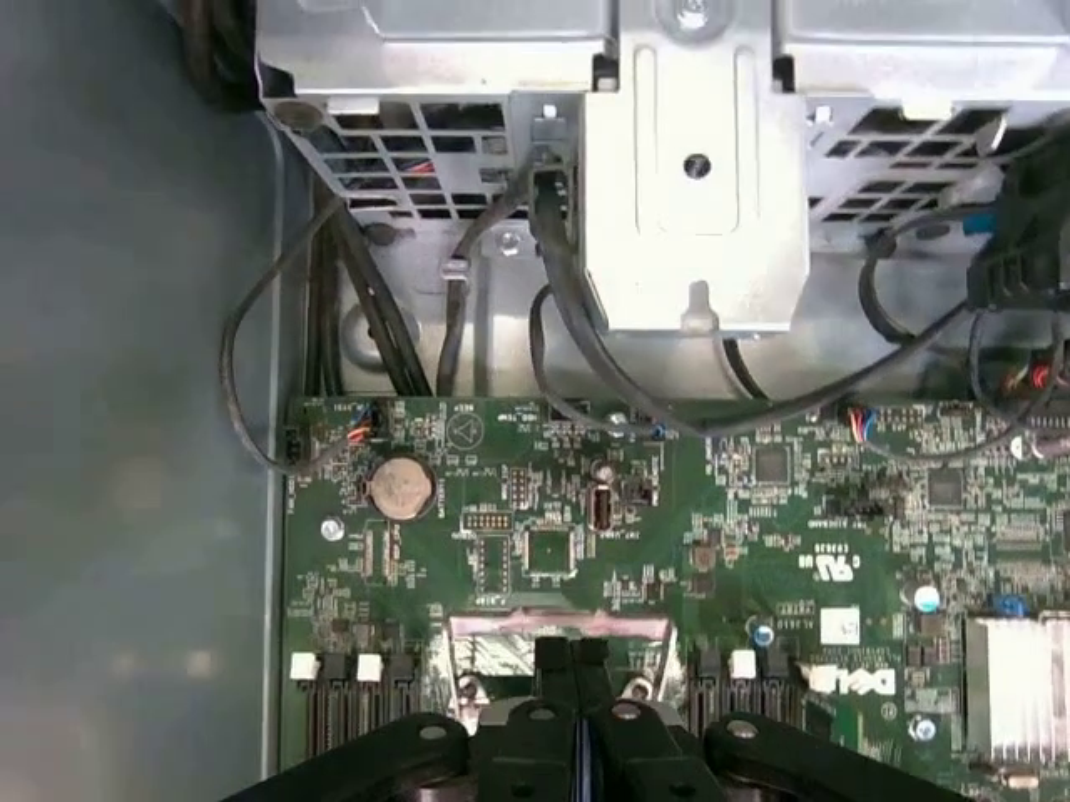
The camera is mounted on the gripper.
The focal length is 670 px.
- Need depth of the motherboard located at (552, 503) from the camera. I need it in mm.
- 221 mm.
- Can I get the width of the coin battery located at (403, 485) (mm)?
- 20 mm.
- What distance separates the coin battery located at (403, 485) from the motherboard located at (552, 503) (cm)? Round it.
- 5 cm.
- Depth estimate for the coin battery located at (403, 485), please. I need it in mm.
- 215 mm.
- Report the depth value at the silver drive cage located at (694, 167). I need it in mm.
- 145 mm.
